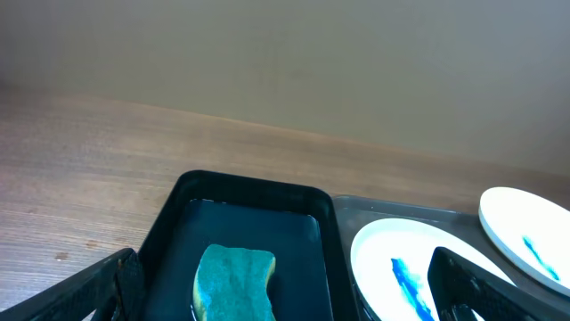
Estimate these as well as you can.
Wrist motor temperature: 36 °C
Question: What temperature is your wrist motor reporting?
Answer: My wrist motor is reporting 36 °C.

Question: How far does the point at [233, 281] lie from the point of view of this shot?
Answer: About 241 millimetres.

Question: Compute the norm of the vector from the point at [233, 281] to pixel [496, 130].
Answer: About 667 millimetres.

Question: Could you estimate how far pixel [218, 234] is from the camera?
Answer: About 322 millimetres.

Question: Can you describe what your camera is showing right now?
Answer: A black tray holding a crumpled teal and pale yellow item sits on a wooden surface, next to a dark grey area with two white, rounded objects that have blue marks on them, and black gripper fingers show at the lower edges.

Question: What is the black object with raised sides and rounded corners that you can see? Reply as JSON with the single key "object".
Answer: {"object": "tray"}

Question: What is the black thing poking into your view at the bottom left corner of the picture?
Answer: One of your gripper's fingers

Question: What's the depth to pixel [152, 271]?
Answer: About 259 millimetres.

